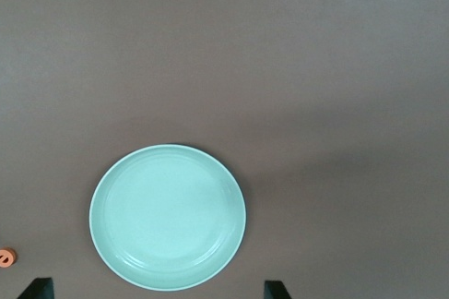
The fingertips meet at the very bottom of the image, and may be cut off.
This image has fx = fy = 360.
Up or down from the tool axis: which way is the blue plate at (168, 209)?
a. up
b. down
b
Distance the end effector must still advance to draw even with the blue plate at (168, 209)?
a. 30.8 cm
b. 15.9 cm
a
